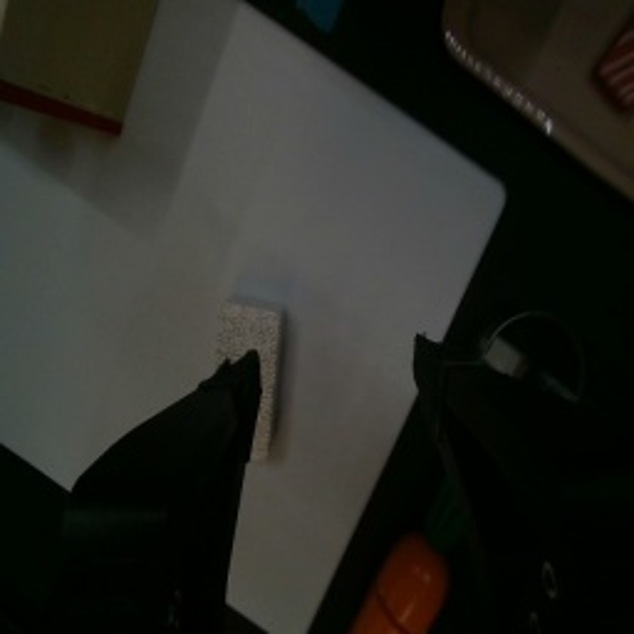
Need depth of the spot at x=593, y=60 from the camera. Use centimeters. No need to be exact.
About 23 cm.
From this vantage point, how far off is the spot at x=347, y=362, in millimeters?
About 253 mm.
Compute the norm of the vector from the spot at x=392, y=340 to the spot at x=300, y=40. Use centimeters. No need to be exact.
About 15 cm.
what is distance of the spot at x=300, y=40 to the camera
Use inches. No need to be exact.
About 9 in.
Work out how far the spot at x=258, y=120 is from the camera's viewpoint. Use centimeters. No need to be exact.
About 24 cm.
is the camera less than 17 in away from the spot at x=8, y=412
Yes.
